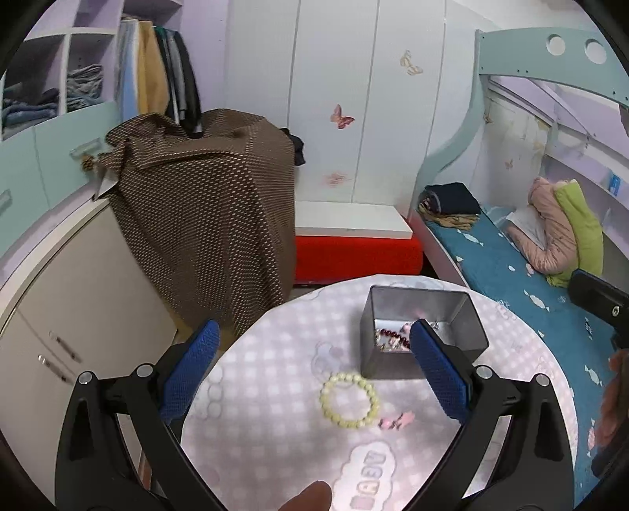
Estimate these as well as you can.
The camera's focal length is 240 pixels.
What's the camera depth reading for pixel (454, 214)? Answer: ~113.0 centimetres
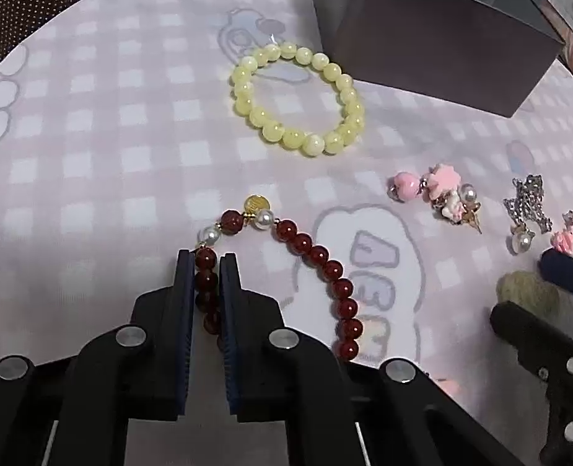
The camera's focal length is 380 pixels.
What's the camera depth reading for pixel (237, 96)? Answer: ~16.1 centimetres
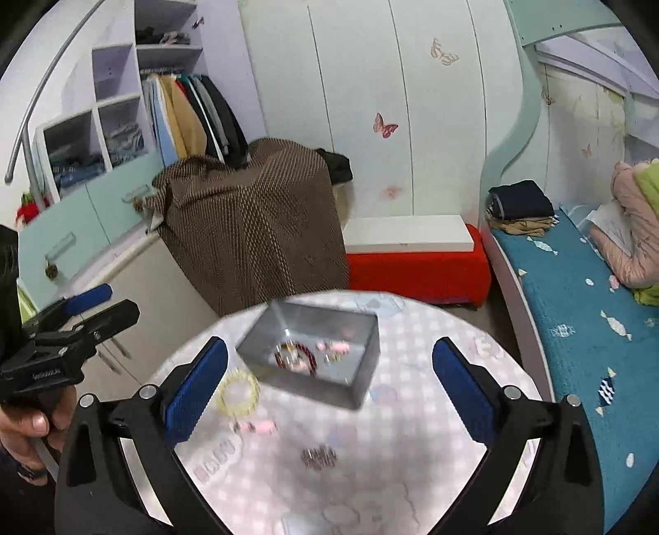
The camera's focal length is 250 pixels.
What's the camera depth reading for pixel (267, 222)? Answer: ~66.6 centimetres
